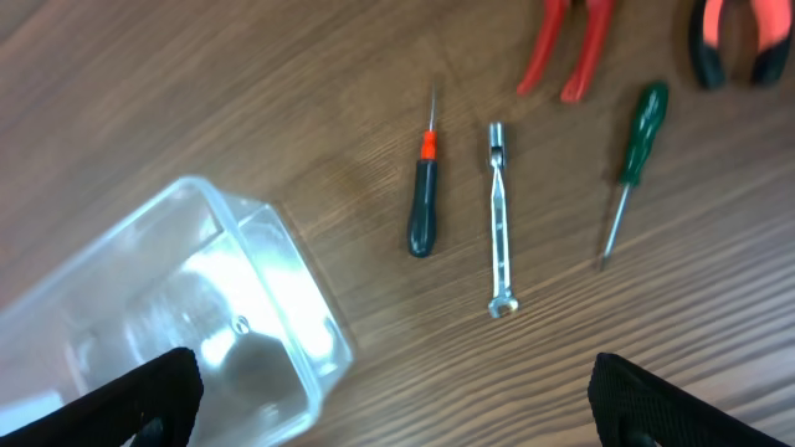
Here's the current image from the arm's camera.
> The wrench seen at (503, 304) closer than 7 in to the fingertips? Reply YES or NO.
NO
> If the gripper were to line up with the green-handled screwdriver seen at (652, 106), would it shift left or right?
right
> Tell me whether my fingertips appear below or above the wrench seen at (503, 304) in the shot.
below
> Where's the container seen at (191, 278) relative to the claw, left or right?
left
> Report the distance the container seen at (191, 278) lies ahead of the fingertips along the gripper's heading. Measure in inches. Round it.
10 in
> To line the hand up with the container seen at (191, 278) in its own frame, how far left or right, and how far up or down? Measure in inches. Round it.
8 in to the left, 5 in down
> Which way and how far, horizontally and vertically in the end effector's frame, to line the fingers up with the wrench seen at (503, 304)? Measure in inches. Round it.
3 in to the right, 5 in down
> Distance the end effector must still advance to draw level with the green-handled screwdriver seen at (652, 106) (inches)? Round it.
8 in
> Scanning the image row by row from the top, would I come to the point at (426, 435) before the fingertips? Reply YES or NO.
NO
